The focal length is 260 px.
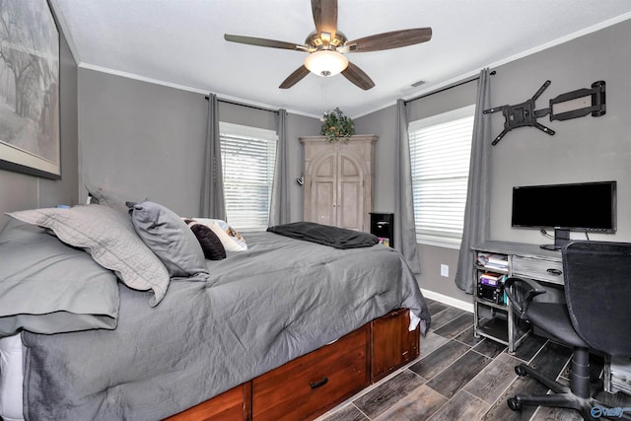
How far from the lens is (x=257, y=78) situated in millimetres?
3125

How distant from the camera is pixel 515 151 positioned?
2.65 meters

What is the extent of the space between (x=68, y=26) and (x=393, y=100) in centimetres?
354

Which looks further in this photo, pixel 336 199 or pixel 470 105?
pixel 336 199

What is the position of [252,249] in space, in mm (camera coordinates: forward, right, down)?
(1884, -445, 280)

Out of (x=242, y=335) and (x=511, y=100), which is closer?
(x=242, y=335)

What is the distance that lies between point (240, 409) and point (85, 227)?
1003mm

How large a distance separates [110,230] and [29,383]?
0.50 metres

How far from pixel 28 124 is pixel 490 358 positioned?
3359 mm

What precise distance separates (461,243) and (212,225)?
2580 mm

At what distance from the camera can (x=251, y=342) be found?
3.91ft

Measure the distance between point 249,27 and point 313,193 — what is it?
7.71 feet

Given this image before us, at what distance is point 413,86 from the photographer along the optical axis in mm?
3316

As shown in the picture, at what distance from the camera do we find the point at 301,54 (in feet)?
8.68

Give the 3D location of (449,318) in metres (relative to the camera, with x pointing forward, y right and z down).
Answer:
(2.79, 1.41, 1.14)

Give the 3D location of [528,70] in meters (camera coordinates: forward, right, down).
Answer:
(2.55, 2.06, -1.35)

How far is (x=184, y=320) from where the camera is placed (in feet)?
3.35

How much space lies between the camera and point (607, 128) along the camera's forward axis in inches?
83.8

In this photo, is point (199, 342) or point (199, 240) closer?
point (199, 342)

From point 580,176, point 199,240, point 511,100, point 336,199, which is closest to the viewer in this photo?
point 199,240

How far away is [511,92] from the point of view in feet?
8.77

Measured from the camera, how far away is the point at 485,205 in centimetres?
275

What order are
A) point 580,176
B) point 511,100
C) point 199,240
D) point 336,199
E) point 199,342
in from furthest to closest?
point 336,199, point 511,100, point 580,176, point 199,240, point 199,342
